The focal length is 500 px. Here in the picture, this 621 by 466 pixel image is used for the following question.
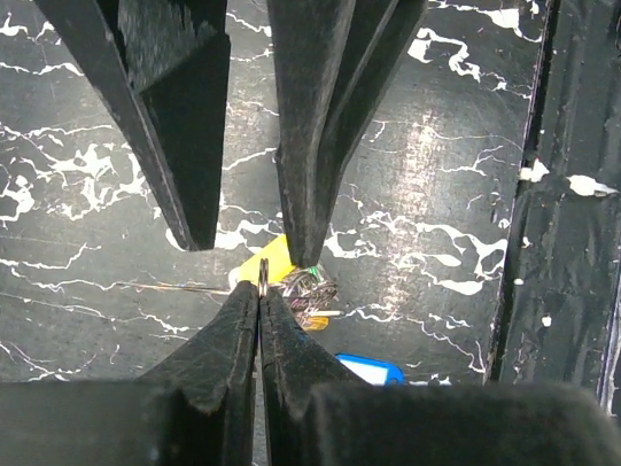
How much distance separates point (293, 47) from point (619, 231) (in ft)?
1.031

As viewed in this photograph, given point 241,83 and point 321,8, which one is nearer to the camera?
point 321,8

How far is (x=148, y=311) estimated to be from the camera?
312 mm

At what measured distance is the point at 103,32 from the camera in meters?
0.096

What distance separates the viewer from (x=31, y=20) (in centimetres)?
32.1

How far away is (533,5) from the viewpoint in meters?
0.338

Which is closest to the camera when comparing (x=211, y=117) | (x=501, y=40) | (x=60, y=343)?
(x=211, y=117)

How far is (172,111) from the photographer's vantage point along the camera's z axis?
0.389ft

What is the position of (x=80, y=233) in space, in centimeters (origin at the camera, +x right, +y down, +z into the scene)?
(-15.1, 0.0, 31.3)

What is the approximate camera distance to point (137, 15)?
0.103 m

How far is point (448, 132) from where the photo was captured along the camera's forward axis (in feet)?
1.082

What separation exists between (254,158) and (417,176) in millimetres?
106

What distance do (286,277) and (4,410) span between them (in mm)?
283

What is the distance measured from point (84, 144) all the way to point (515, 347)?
0.309 meters

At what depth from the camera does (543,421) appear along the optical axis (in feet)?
0.108

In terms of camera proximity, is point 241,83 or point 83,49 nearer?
point 83,49

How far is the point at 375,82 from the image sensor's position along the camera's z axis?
0.439ft

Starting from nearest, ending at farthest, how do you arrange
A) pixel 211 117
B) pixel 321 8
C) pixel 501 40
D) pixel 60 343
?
pixel 321 8 → pixel 211 117 → pixel 60 343 → pixel 501 40

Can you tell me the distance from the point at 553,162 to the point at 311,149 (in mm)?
278

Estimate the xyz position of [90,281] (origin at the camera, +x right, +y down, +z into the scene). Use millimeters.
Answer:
(-144, 32, 312)

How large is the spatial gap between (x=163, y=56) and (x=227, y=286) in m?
0.217

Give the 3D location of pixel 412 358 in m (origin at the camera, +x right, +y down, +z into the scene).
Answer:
(0.063, 0.079, 0.319)
